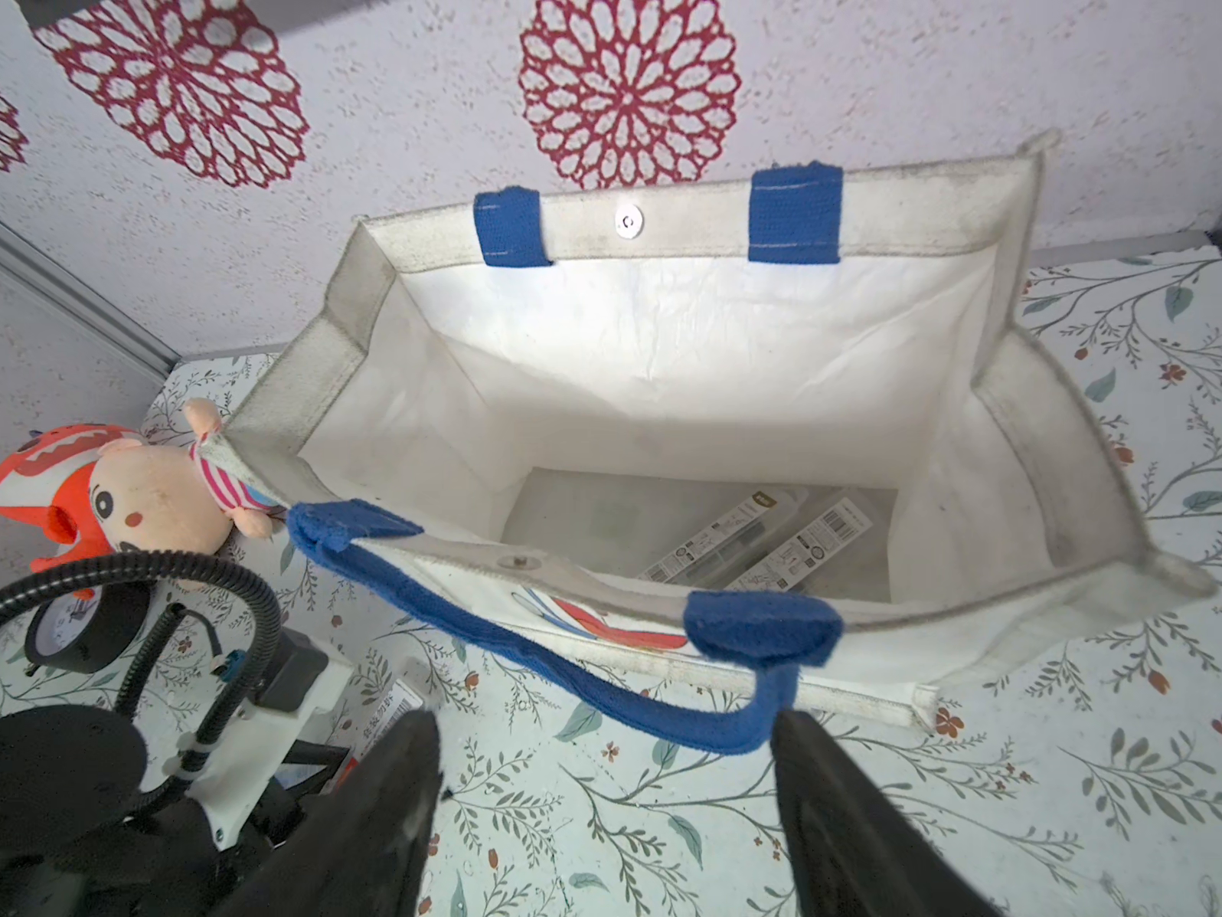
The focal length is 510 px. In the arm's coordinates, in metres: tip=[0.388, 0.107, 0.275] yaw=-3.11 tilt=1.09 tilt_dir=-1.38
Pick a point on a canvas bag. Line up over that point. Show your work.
Canvas bag: at (672, 230)
Going straight down, the gripper lands at: (739, 802)
Error right in the image ≈ 0.017 m, ignoring height (the point only appears left of the landing spot because of the viewpoint)
Error up in the image ≈ 0.208 m
Image right, in the arm's axes = (cos(yaw), sin(yaw)) = (cos(-3.11), sin(-3.11)) = (-1.000, -0.032)
Image up, in the arm's axes = (-sin(yaw), cos(yaw)) = (0.032, -1.000)
Move = error right × image right + error up × image up = 0.017 × (-1.000, -0.032) + 0.208 × (0.032, -1.000) = (-0.010, -0.209) m
Goal = tip + move = (0.388, 0.107) + (-0.010, -0.209) = (0.378, -0.102) m
Length of the move = √((-0.010)² + (-0.209)²) = 0.209 m
Lined up to begin with (within 0.02 m)? 0.209 ≥ 0.02, so no
